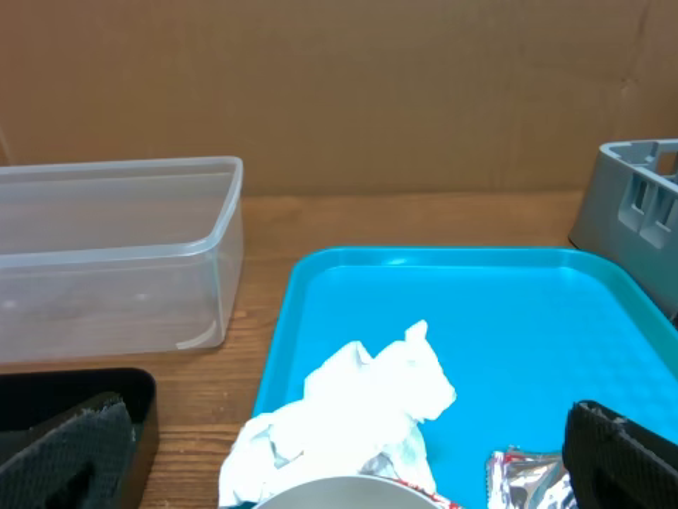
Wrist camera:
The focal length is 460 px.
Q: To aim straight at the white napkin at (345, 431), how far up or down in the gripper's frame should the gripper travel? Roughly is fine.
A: 116 mm down
